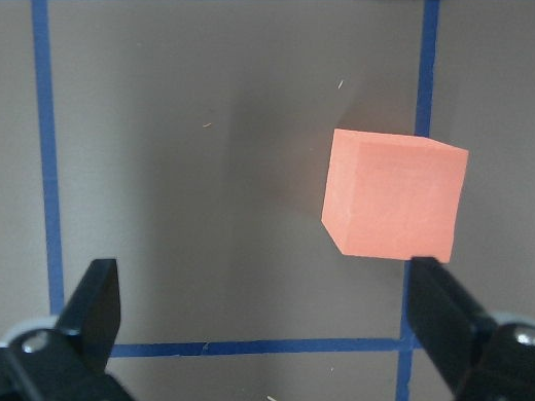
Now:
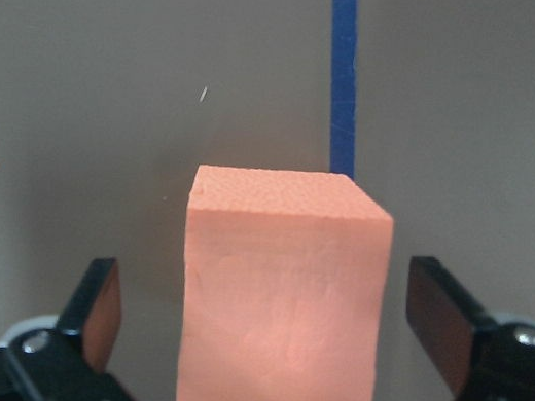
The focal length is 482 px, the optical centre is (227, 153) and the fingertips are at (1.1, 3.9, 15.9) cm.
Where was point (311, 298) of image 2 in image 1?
[421, 193]
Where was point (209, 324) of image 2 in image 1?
[365, 207]
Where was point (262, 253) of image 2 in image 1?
[396, 168]
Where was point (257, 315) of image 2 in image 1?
[392, 202]
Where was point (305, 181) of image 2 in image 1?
[404, 138]
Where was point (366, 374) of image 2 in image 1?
[449, 238]
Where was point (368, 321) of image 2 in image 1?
[452, 207]
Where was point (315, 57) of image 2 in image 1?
[409, 64]
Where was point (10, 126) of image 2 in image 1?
[220, 101]
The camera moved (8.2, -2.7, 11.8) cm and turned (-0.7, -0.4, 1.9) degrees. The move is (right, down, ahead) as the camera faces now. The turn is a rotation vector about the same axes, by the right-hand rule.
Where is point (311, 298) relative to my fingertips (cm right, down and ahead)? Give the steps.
Match in image 1: (421, 193)
Lens distortion: small
With the camera's turn undone = (421, 193) rotated by (0.7, 0.4, -1.9) degrees = (426, 181)
Parallax in y = 181 - 298 = -117 px
Pixels from centre = 181 - 153 = 28 px
Depth = (focal length × move down - pixels from centre × move ahead) / parallax = (482 × (-2.7) - 28 × 11.8) / (-117) = (-1301.4 - 330.4) / (-117) = -1631.8 / (-117) = 13.9 cm
Right of the camera = (x - centre x) × depth / focal length = (311 - 227) × 13.9 / 482 = 2.4 cm
Down from the camera = (y - centre y) × depth / focal length = (298 - 153) × 13.9 / 482 = 4.2 cm
From the fingertips = (right, down, depth) - fingertips = (2.4, 4.2, 13.9) - (1.1, 3.9, 15.9) = (1.3, 0.3, -2.0) cm
If I closed now, would that point be between the fingertips? yes
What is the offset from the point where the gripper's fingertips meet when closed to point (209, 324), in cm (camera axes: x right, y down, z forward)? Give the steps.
Match in image 1: (365, 207)
Lens distortion: small
With the camera's turn undone = (365, 207) rotated by (0.7, 0.4, -1.9) degrees = (370, 196)
Parallax in x = 370 - 209 = 161 px
Pixels from centre = 370 - 227 = 143 px
Depth = (focal length × move right - pixels from centre × move ahead) / parallax = (482 × 8.2 - 143 × 11.8) / 161 = (3952.4 - 1687.4) / 161 = 2265 / 161 = 14.1 cm
Right of the camera = (x - centre x) × depth / focal length = (209 - 227) × 14.1 / 482 = -0.5 cm
Down from the camera = (y - centre y) × depth / focal length = (324 - 153) × 14.1 / 482 = 5.0 cm
From the fingertips = (right, down, depth) - fingertips = (-0.5, 5.0, 14.1) - (1.1, 3.9, 15.9) = (-1.6, 1.1, -1.8) cm
If I closed now, would that point be between the fingertips? yes
